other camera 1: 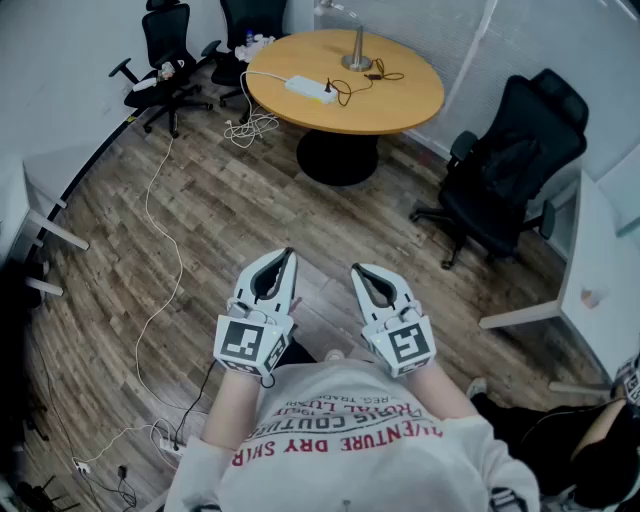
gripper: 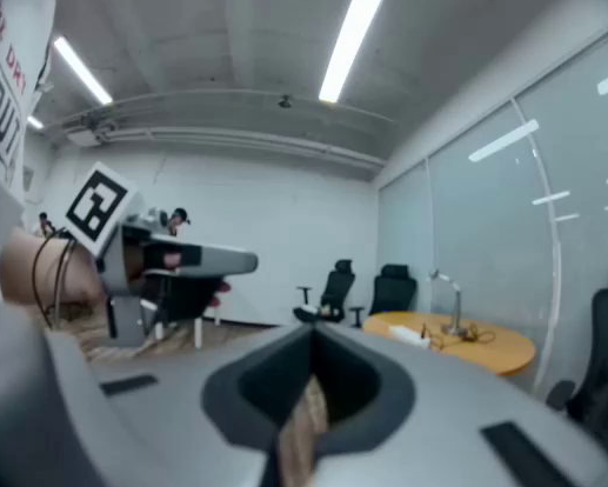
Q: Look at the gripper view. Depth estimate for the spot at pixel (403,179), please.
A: approximately 6.8 ft
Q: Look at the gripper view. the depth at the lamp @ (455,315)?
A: approximately 2.5 ft
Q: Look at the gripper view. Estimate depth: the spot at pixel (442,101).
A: approximately 4.2 ft
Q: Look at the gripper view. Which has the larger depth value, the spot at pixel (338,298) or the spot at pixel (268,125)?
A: the spot at pixel (268,125)
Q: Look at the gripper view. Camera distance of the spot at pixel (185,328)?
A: approximately 6.7 ft
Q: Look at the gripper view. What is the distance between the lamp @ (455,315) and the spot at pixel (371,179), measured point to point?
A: approximately 9.0 ft
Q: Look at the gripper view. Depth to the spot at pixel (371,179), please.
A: approximately 9.7 ft
